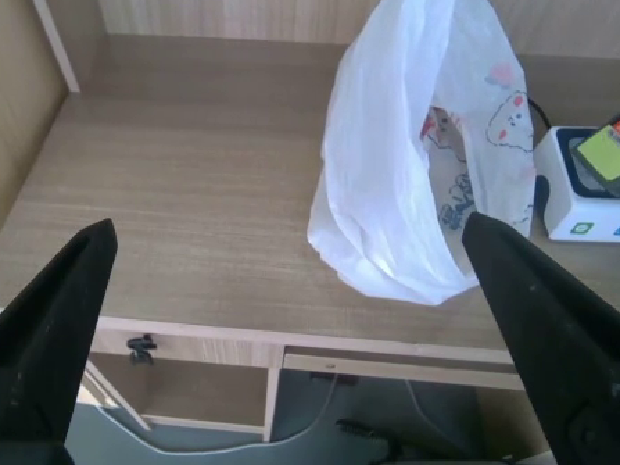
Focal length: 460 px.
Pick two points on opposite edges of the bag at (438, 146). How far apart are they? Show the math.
True span ≈ 21.8 cm
Endpoints: (324, 131), (532, 159)
Span in pixels = sqrt((532 - 324)^2 + (159 - 131)^2) = 210 px
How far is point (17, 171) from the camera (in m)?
0.549
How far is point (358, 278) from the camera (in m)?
0.412
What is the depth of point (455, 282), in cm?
35.3
